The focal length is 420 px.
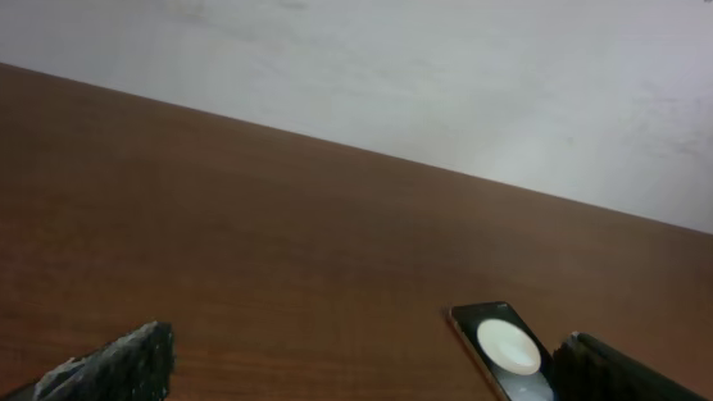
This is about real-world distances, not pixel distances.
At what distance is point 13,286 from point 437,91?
1.678 feet

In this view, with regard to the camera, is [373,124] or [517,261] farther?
[373,124]

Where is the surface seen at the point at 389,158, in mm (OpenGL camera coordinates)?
(50, 64, -631)

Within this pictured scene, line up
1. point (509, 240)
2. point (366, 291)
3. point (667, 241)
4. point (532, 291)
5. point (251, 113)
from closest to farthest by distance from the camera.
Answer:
point (366, 291)
point (532, 291)
point (509, 240)
point (251, 113)
point (667, 241)

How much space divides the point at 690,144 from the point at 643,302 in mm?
340

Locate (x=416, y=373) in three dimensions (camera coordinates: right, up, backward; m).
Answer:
(0.045, -0.129, -0.308)

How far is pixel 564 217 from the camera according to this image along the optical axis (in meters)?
0.625

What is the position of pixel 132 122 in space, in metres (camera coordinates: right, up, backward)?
(-0.273, 0.096, -0.518)

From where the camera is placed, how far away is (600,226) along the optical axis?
0.634 metres

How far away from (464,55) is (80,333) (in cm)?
52.7

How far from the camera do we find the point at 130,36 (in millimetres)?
546

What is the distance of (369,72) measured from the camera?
1.898 ft

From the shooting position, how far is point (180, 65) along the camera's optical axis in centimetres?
56.7

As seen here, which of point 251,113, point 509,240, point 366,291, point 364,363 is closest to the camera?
point 364,363

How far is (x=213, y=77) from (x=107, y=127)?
0.494 feet

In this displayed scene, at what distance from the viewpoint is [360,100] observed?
0.598m

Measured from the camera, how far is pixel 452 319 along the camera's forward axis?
0.364m

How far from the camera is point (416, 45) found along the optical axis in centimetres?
56.1

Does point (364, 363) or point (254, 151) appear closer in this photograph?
point (364, 363)

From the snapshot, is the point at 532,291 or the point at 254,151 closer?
the point at 532,291

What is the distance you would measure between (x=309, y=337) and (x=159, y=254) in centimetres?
14.3

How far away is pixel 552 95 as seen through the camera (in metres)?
0.601

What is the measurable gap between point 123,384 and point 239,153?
46.7cm
